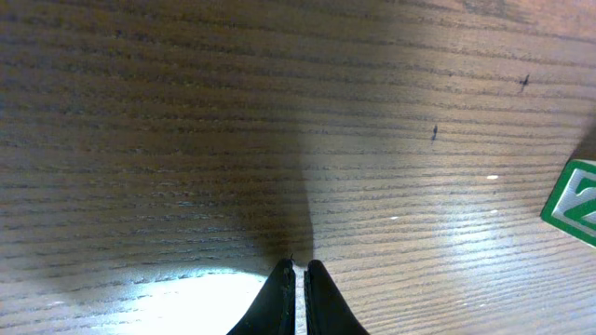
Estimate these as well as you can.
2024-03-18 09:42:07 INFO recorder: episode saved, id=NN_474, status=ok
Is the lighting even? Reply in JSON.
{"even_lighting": false}

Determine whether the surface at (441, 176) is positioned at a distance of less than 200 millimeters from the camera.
yes

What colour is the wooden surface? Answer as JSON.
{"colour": "brown"}

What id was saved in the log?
NN_474

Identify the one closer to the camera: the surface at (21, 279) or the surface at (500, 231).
the surface at (21, 279)

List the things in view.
wooden surface, green and white block, dark gripper tips

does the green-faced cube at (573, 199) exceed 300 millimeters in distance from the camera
no

